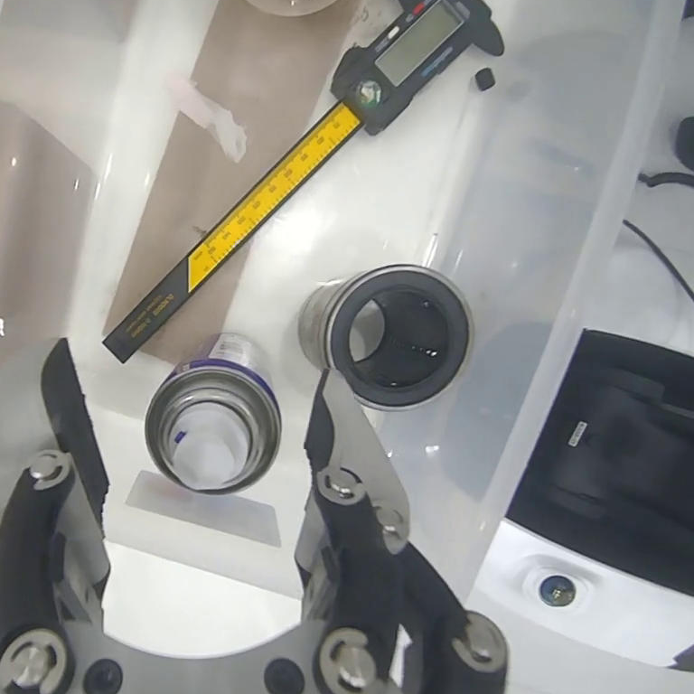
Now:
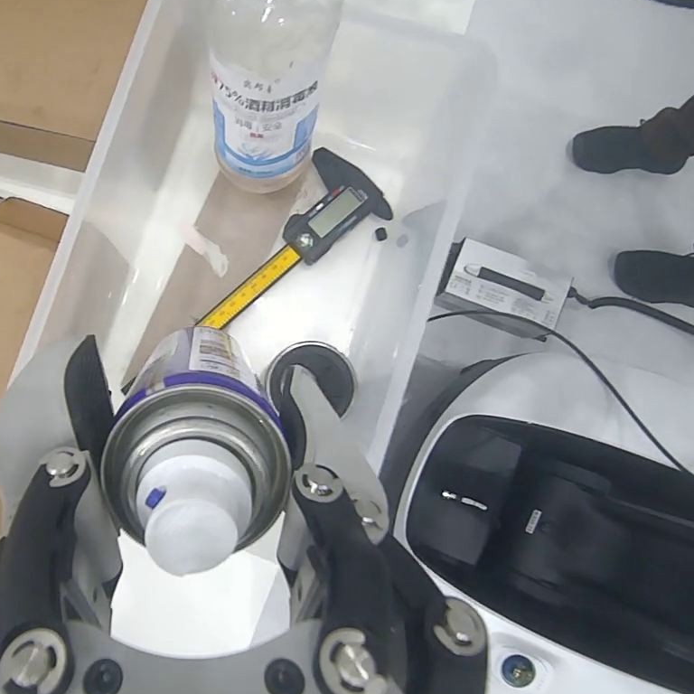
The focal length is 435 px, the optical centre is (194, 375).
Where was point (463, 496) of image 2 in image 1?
hidden
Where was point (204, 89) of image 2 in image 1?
out of view
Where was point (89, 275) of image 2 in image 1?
[22, 194]
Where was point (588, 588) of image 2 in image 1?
[634, 502]
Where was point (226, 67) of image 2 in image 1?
out of view
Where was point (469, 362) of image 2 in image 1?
hidden
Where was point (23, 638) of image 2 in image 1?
on the gripper
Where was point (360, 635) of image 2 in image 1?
on the gripper
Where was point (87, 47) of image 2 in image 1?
out of view
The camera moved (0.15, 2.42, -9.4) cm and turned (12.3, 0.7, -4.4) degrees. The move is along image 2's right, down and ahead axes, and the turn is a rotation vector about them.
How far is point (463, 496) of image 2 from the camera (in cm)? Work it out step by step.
In image 1: hidden, so can't triangulate
Estimated depth ≈ 73.3 cm
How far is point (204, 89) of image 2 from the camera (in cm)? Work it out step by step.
In image 1: out of view, so can't triangulate
Estimated depth ≈ 32.6 cm
